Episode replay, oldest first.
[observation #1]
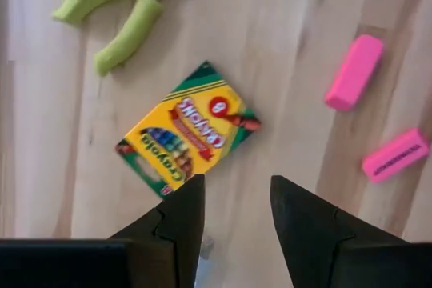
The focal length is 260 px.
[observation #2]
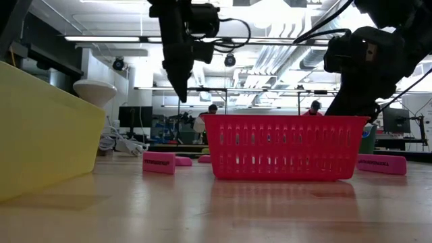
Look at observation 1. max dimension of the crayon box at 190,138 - 11.3 cm
